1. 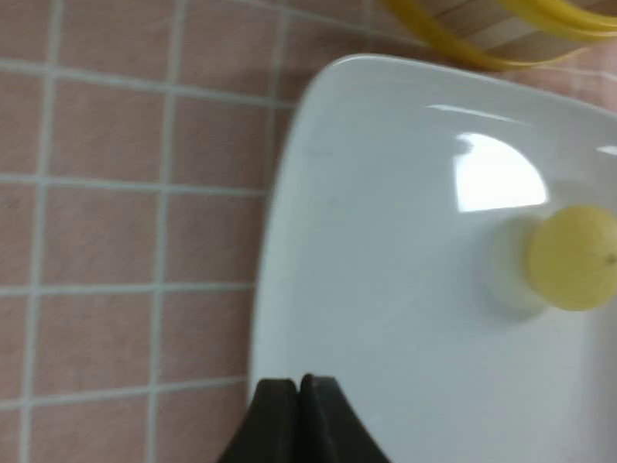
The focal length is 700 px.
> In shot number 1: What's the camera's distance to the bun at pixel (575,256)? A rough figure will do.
354 mm
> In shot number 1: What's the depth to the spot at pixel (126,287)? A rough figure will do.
271 mm
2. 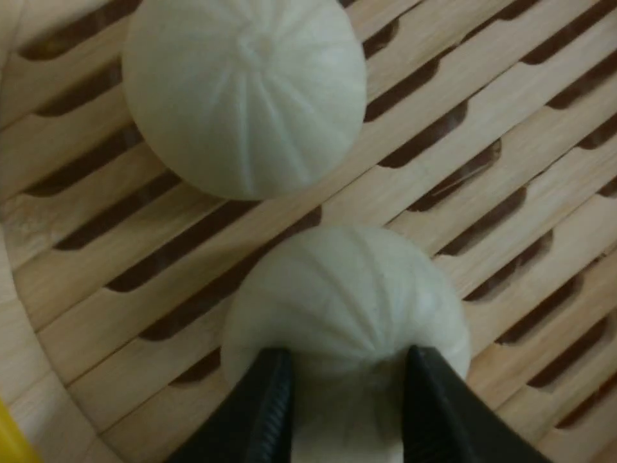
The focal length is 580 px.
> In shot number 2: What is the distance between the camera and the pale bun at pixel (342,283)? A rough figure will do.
110 mm
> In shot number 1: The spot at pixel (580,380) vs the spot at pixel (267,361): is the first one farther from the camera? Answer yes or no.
Yes
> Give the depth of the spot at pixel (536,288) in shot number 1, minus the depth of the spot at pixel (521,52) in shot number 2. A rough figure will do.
214 mm
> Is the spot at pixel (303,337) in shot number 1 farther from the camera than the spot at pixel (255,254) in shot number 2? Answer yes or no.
Yes
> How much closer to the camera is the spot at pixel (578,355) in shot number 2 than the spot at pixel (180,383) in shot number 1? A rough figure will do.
124 mm
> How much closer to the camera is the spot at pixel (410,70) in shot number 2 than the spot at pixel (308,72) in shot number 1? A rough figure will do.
169 mm
